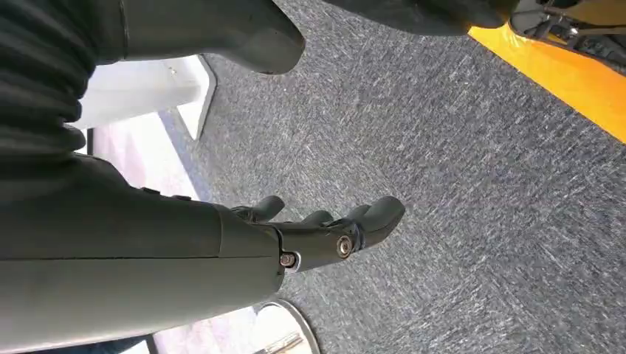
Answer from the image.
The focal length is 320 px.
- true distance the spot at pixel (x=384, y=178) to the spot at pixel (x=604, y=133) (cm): 39.2
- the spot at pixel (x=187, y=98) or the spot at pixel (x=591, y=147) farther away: spot at pixel (x=187, y=98)
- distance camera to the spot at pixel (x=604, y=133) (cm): 45.9
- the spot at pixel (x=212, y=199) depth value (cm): 146.0
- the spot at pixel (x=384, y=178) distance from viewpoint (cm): 75.0
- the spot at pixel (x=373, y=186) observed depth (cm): 77.8
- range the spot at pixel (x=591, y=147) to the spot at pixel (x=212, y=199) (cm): 132.8
